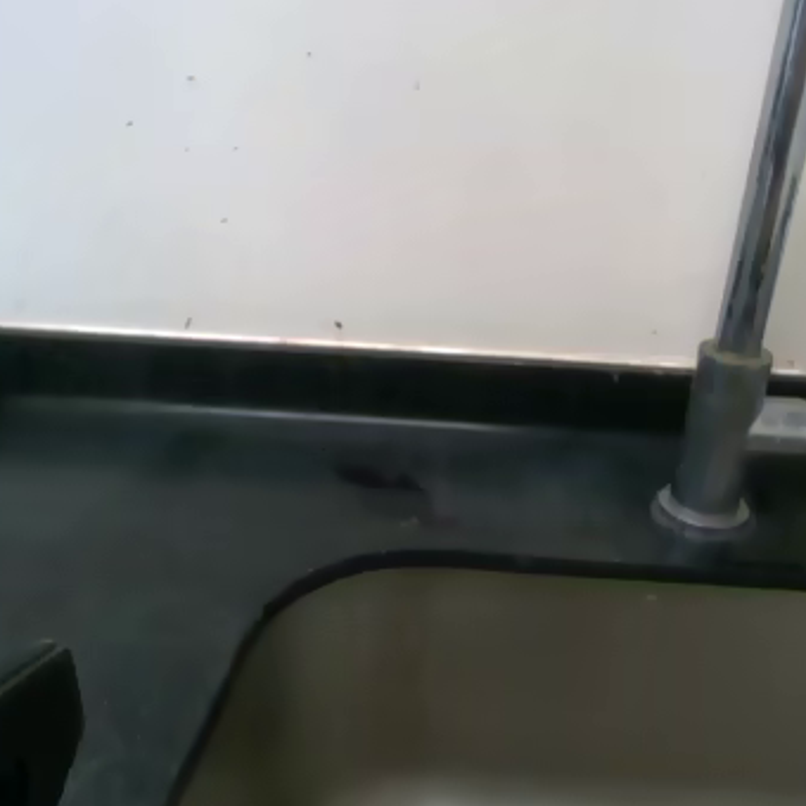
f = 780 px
Q1. what sideways move puts the gripper in line with the tap at (757, 278) (m)?
A1. right 0.140 m

Q2. Given the gripper's current pointing direction, how far ahead of the fingertips is the tap at (757, 278) (m)?
A2. 0.296 m

